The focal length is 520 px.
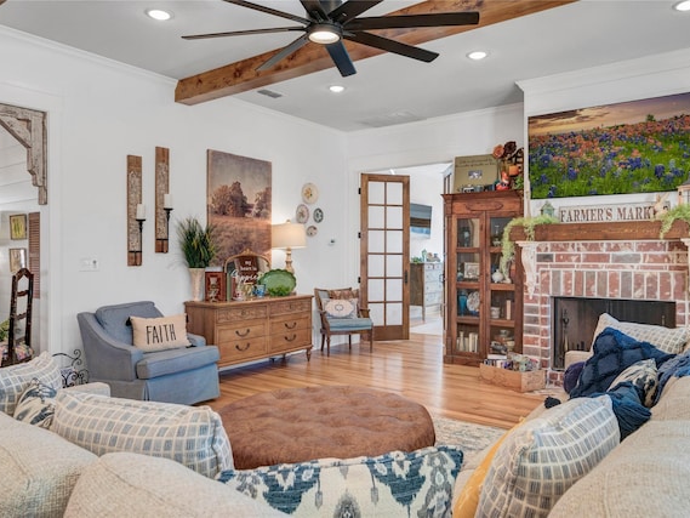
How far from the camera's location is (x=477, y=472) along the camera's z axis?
126 centimetres

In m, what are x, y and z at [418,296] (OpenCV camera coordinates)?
(1.45, 0.74, 10.10)

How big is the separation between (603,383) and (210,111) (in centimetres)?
452

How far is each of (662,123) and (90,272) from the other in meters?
5.07

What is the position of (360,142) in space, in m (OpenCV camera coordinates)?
(0.22, -1.61, 7.15)

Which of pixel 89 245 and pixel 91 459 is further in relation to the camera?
pixel 89 245

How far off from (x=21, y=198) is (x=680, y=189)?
6.03 meters

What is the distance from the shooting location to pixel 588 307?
16.0ft

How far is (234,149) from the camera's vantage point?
5.64 m

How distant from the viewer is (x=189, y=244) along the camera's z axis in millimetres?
5036

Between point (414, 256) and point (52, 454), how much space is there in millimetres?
9798

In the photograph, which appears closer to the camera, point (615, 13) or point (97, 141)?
point (615, 13)

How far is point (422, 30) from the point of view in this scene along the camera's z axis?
3500mm

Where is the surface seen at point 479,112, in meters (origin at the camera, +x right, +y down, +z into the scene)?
(1.58, -1.73, 6.06)

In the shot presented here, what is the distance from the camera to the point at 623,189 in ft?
15.3

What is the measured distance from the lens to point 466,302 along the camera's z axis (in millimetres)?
5868

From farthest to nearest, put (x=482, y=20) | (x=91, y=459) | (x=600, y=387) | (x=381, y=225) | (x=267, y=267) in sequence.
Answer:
(x=381, y=225)
(x=267, y=267)
(x=482, y=20)
(x=600, y=387)
(x=91, y=459)

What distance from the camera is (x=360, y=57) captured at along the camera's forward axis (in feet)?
12.9

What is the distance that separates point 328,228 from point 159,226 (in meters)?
2.58

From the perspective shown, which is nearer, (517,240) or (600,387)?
(600,387)

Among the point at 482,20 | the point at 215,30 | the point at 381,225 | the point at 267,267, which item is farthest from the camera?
the point at 381,225

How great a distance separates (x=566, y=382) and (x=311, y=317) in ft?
11.4

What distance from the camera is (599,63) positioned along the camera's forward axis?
462 cm
